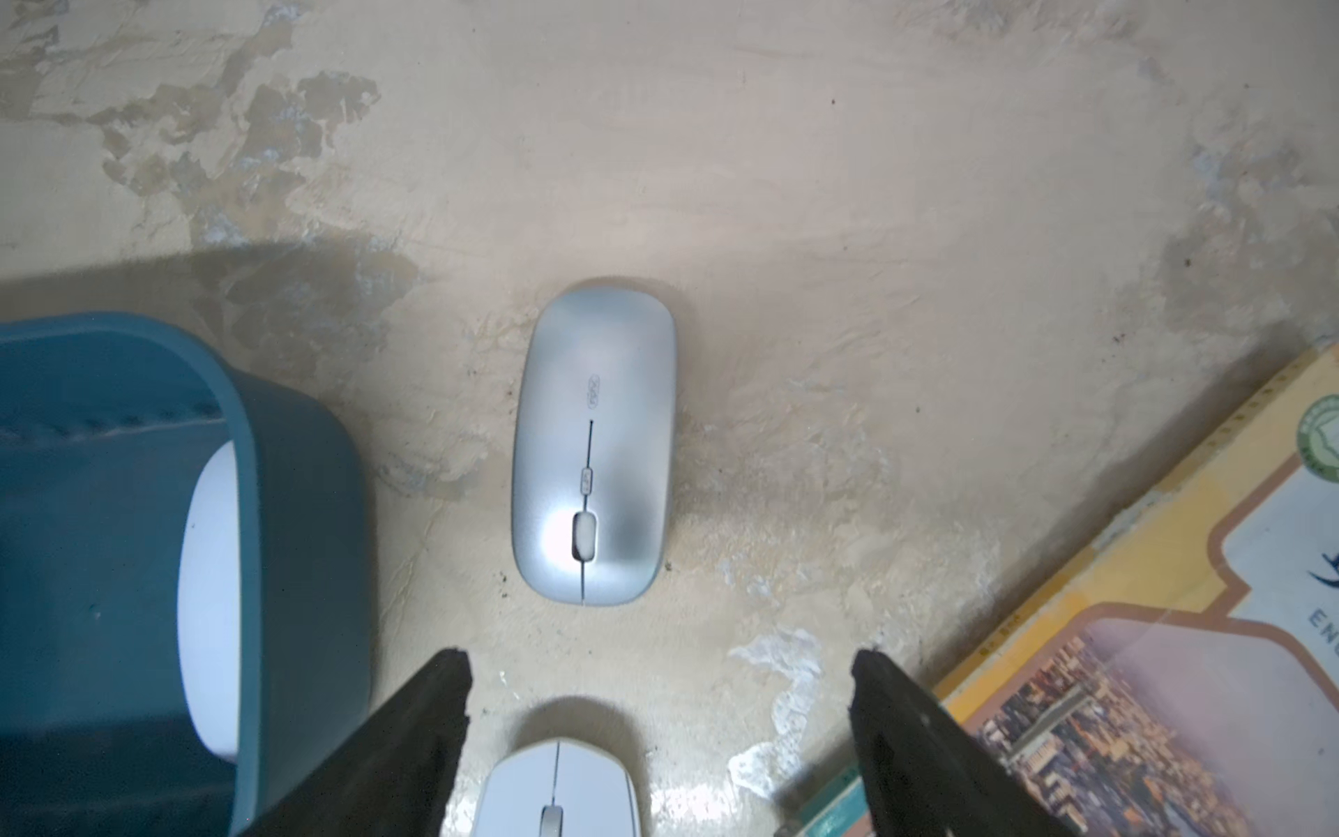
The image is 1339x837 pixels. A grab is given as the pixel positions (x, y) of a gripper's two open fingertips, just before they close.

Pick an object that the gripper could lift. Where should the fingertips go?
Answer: [[501, 437], [705, 444]]

